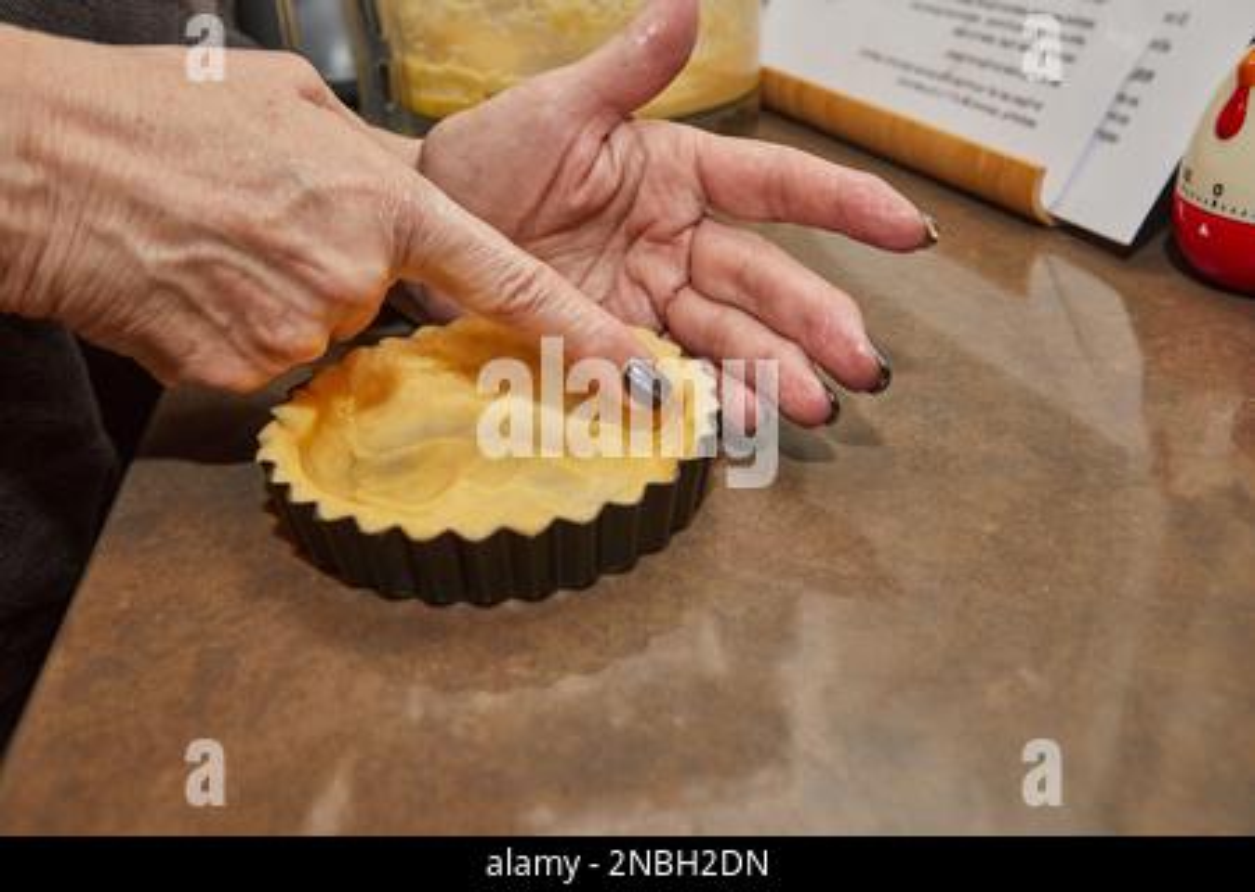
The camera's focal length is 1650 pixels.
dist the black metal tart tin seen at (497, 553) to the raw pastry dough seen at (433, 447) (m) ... 0.049
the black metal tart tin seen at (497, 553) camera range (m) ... 0.417
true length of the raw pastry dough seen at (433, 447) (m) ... 0.121
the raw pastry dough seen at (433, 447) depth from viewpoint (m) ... 0.453
